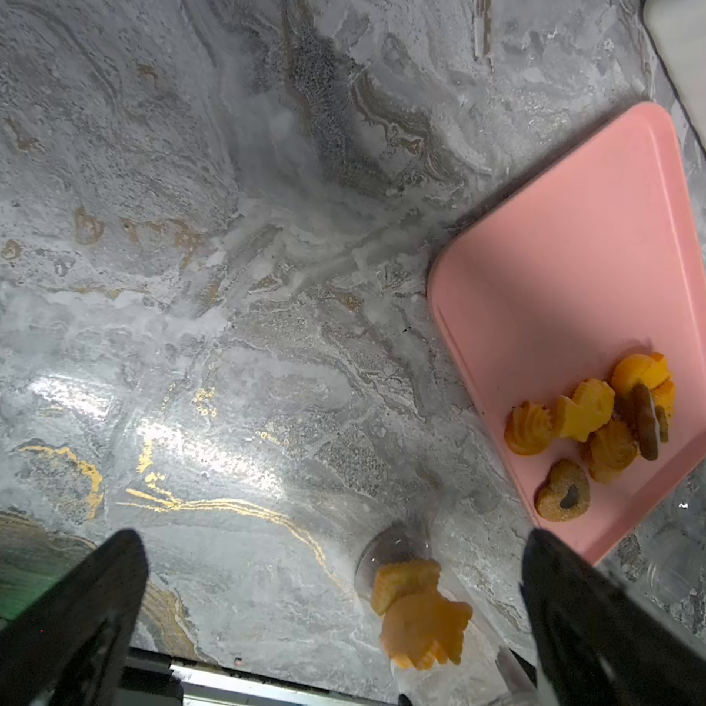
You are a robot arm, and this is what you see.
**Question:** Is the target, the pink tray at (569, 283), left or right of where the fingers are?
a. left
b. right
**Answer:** b.

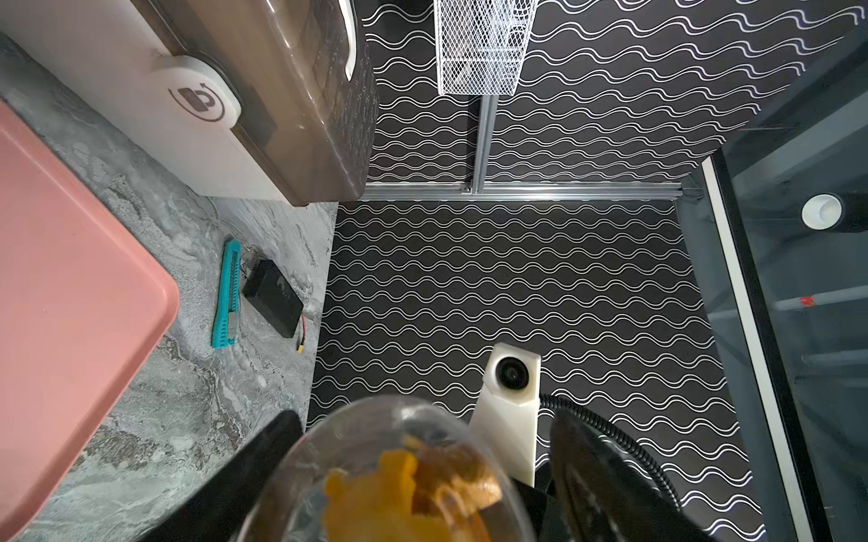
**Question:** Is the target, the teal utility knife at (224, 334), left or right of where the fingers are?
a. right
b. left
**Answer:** b.

